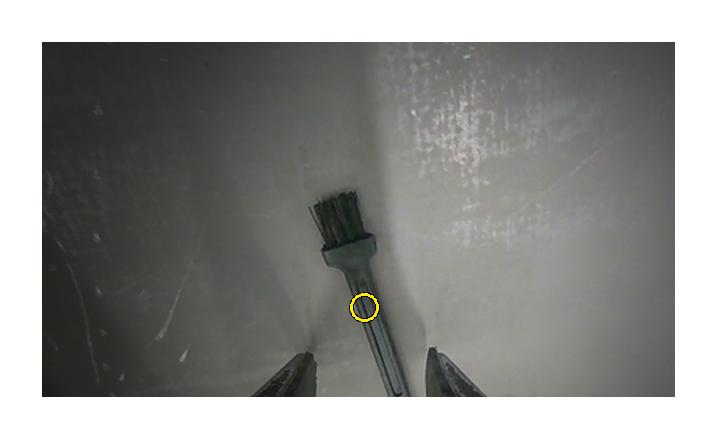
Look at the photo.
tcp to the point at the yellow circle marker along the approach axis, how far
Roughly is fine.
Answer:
10 millimeters.
